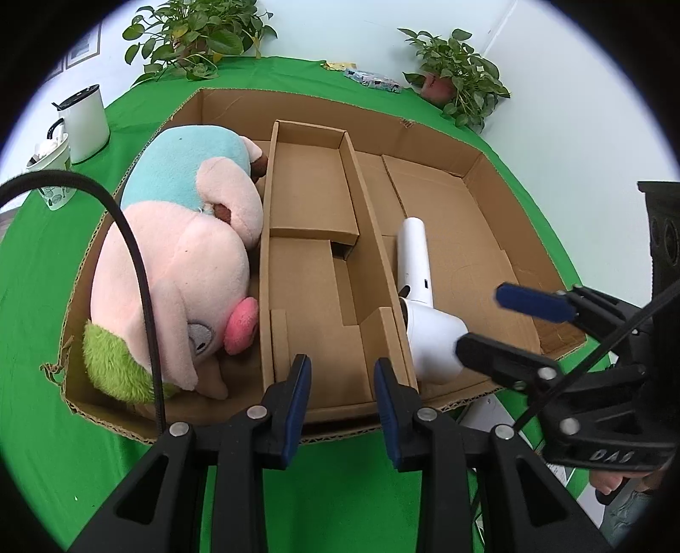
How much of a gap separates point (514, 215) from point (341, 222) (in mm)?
288

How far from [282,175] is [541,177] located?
0.813m

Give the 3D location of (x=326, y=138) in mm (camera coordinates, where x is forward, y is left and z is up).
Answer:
(244, 17, 167)

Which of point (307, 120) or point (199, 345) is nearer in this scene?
point (199, 345)

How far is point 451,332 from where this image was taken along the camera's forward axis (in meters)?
0.166

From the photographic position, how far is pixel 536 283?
28.5 centimetres

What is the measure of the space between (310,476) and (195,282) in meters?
0.144

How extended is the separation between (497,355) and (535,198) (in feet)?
2.680

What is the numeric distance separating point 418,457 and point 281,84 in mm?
709

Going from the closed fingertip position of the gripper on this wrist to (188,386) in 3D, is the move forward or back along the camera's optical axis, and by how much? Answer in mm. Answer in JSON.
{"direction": "back", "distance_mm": 30}

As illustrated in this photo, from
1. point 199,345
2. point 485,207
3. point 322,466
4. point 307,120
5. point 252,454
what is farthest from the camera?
point 485,207

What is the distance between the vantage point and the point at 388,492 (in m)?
0.155

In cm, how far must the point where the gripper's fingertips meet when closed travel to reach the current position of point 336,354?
2.6

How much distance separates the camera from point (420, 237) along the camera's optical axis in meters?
0.241

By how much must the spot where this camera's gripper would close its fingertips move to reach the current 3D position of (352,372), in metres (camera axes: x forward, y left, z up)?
(0.021, -0.006, -0.012)

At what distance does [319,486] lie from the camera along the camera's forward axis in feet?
0.477

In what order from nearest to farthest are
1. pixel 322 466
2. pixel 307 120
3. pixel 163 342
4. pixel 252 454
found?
pixel 252 454 → pixel 163 342 → pixel 322 466 → pixel 307 120

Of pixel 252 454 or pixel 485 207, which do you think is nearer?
pixel 252 454

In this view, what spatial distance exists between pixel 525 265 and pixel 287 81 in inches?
26.26

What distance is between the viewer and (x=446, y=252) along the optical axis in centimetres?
29.5

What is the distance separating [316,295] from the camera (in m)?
0.173

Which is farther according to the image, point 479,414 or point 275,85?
point 275,85

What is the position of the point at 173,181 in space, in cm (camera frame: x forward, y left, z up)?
(11.4, 9.4, 6.3)

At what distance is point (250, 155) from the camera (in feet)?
0.569

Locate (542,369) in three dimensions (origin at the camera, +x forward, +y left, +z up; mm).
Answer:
(83, -84, -31)

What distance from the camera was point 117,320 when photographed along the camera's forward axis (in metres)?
0.084

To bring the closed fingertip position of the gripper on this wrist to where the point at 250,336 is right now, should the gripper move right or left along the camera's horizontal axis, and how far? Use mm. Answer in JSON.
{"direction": "left", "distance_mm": 48}
